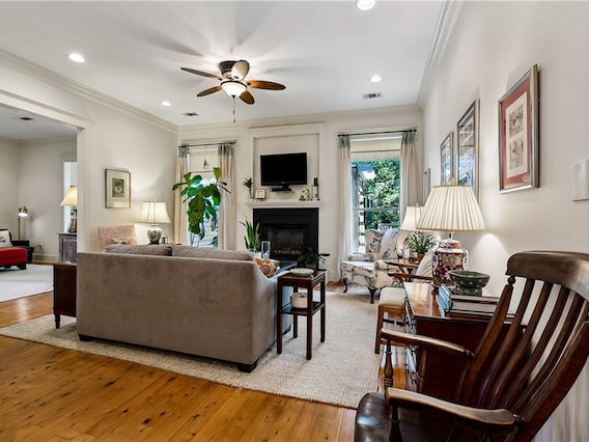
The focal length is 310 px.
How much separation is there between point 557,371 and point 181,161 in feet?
21.5

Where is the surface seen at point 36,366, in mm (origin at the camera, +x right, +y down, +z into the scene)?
(-1978, 1119, 2409)

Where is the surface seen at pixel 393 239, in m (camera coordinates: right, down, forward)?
(1.52, 0.27, 4.63)

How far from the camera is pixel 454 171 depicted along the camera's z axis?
8.60 feet

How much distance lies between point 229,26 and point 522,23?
2.52 meters

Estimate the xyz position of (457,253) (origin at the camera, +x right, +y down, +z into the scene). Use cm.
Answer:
(89, 18, 164)

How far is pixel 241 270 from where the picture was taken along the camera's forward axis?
7.34 feet

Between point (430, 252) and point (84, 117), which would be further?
point (84, 117)

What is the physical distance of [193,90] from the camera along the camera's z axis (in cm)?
459

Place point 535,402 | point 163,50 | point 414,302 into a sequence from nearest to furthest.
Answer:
point 535,402
point 414,302
point 163,50

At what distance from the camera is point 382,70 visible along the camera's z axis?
3.82 m

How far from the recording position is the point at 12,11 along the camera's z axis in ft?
9.31

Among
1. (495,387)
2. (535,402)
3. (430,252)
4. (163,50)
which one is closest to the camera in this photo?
(535,402)

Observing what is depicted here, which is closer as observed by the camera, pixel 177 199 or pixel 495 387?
pixel 495 387

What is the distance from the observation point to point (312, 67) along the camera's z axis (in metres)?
3.80

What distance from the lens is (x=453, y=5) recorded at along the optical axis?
2.43 metres

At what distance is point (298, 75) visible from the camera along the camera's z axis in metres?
4.01

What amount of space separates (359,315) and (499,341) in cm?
234

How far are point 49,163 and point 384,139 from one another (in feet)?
24.7

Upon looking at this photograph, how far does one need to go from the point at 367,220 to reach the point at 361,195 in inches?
18.4

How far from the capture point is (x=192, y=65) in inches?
150

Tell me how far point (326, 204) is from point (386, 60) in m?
2.53

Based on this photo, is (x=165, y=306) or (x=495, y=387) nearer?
(x=495, y=387)
